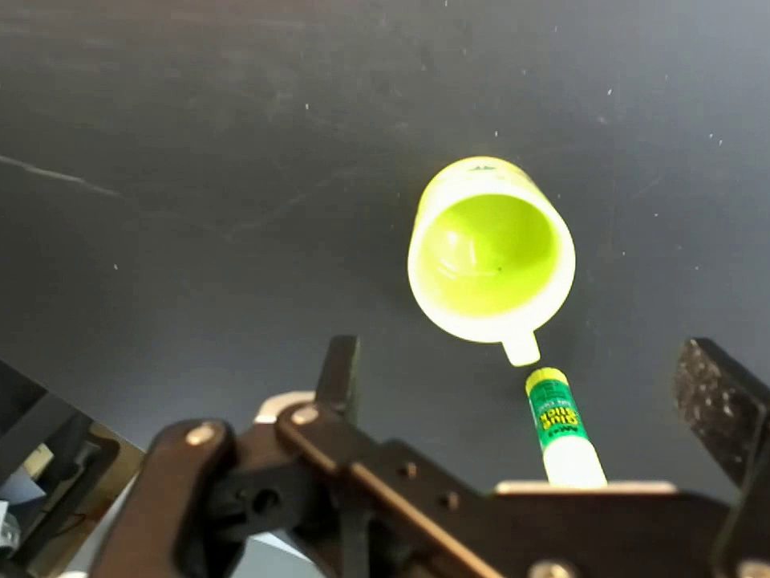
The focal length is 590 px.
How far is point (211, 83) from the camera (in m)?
0.366
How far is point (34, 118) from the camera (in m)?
0.378
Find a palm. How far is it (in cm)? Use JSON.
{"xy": [601, 522], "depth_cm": 8.9}
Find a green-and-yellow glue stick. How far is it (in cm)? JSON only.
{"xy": [560, 413], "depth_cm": 37.3}
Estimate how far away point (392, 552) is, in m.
0.101
